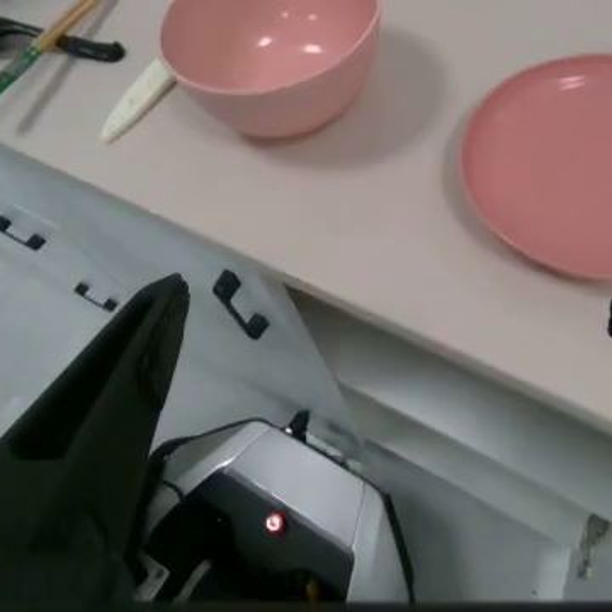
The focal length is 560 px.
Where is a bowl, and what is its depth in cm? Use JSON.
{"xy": [269, 62], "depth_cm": 42.0}
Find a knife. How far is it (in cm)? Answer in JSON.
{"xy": [138, 102], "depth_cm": 42.5}
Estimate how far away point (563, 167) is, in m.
0.35
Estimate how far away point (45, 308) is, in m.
1.30
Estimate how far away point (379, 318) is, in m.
0.32
